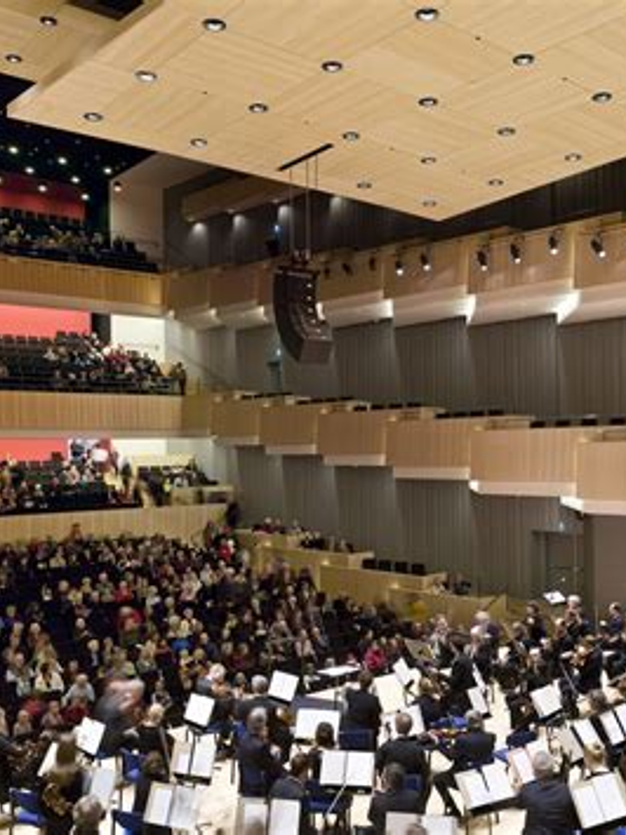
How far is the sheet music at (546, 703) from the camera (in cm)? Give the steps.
Edges: (541, 687), (552, 717)
True size: about 28.3 cm
Size in pixels = sqrt((552 - 541)^2 + (717 - 687)^2) = 32 px
Focal length: about 910 px
Depth = focal length * true size / size in pixels = 910 * 28.3 / 32 = 804.8 cm
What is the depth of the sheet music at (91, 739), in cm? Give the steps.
Edges: (95, 719), (85, 754)
True size: about 28.2 cm
Size in pixels = sqrt((95 - 85)^2 + (754 - 719)^2) = 36 px
Depth = focal length * true size / size in pixels = 910 * 28.2 / 36 = 712.8 cm
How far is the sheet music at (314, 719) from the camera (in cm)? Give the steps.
Edges: (294, 723), (339, 723)
True size: about 37.8 cm
Size in pixels = 339 - 294 = 45 px
Depth = focal length * true size / size in pixels = 910 * 37.8 / 45 = 764.4 cm
